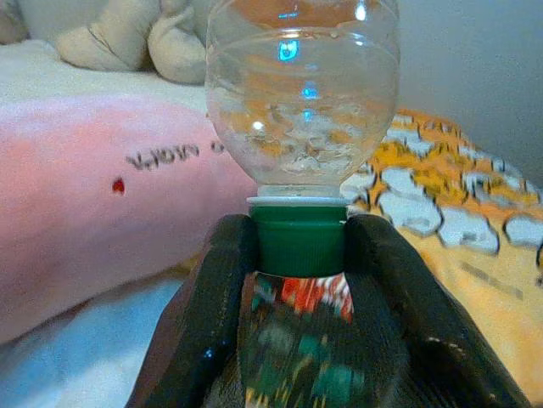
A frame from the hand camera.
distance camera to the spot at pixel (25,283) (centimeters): 20
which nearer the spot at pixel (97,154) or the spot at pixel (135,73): spot at pixel (97,154)
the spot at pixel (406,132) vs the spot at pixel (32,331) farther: spot at pixel (406,132)
